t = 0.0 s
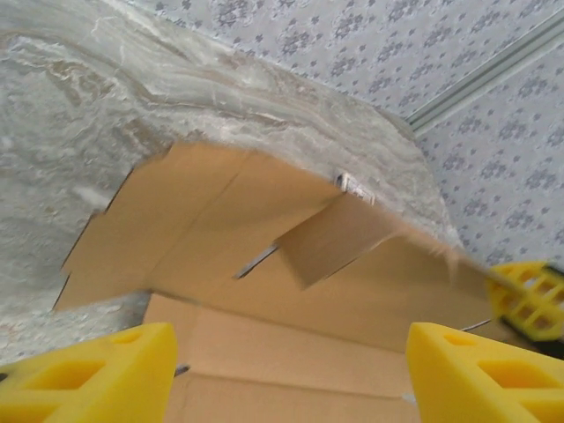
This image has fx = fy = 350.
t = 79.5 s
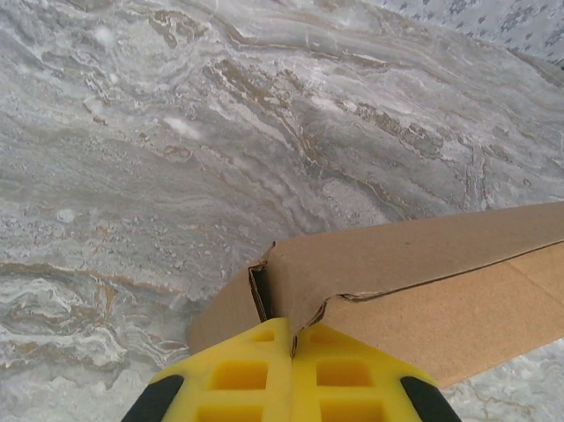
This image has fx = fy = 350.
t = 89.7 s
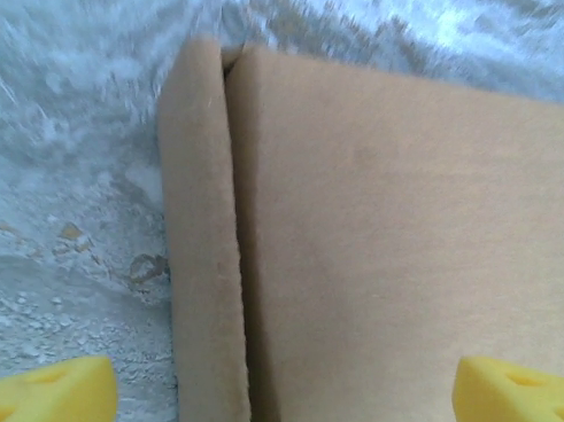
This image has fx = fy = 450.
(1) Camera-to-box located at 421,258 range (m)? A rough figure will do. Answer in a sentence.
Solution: The camera's distance to the box located at 421,258 comes out to 0.12 m.
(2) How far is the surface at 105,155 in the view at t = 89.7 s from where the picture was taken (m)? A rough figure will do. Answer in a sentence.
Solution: Relative to the camera, the surface at 105,155 in the view at t = 89.7 s sits at a depth of 0.14 m.
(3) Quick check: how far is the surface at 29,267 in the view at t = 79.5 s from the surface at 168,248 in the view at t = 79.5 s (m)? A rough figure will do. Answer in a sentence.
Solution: Between the surface at 29,267 in the view at t = 79.5 s and the surface at 168,248 in the view at t = 79.5 s, the distance is 0.09 m.
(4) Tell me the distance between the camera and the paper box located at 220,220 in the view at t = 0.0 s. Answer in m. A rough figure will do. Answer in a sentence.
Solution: The camera depth at the paper box located at 220,220 in the view at t = 0.0 s is 0.19 m.
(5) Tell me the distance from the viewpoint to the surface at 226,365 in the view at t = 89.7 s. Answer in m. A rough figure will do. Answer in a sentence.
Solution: Seen from the camera, the surface at 226,365 in the view at t = 89.7 s lies at a depth of 0.10 m.
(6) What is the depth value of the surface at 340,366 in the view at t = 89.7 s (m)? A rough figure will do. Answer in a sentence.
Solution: The camera's distance to the surface at 340,366 in the view at t = 89.7 s comes out to 0.11 m.
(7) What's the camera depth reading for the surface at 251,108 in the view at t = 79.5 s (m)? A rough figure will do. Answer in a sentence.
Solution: The surface at 251,108 in the view at t = 79.5 s appears at a camera distance of 0.33 m.
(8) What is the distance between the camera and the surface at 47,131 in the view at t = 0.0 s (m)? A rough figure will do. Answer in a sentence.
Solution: Along the camera's viewing axis, the surface at 47,131 in the view at t = 0.0 s is 0.28 m out.
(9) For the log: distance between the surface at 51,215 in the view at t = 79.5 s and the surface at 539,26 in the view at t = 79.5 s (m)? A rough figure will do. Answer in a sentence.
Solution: The estimated distance from the surface at 539,26 in the view at t = 79.5 s to the surface at 51,215 in the view at t = 79.5 s is 0.76 m.
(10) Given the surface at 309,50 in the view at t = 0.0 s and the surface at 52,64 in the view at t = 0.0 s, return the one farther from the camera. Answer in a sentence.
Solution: Given the surface at 309,50 in the view at t = 0.0 s and the surface at 52,64 in the view at t = 0.0 s, the farther one from the lens is the surface at 309,50 in the view at t = 0.0 s.
